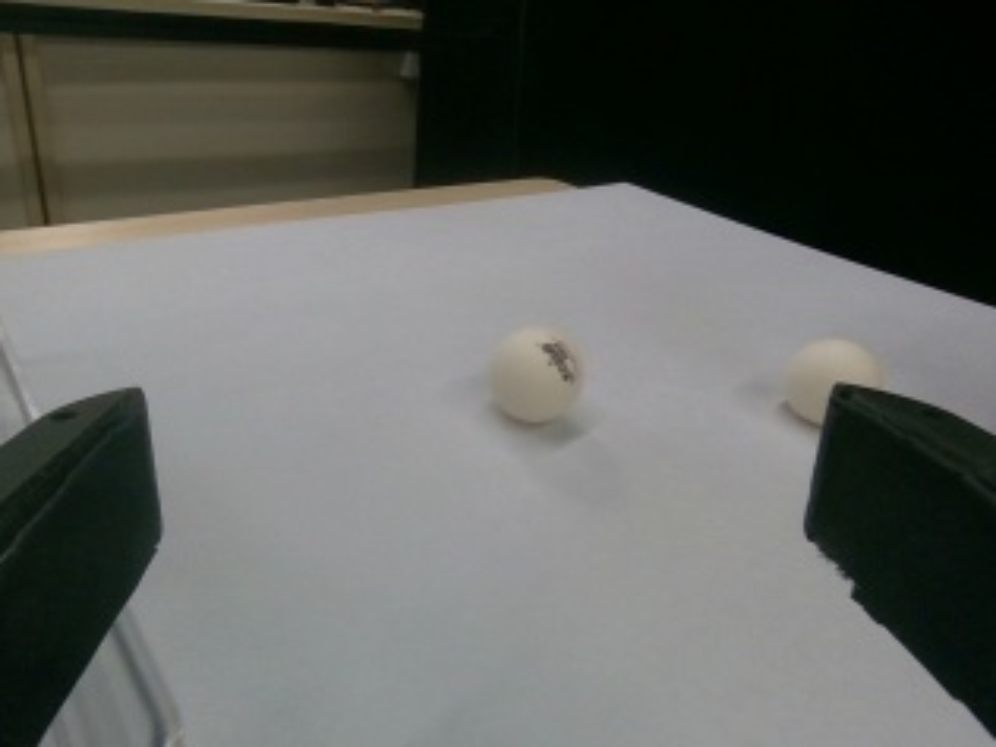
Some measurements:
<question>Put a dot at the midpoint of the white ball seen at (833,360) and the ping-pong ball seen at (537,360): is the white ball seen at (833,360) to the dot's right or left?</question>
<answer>right</answer>
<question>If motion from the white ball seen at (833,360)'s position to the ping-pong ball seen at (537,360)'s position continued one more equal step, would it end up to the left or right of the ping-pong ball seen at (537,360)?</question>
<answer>left</answer>
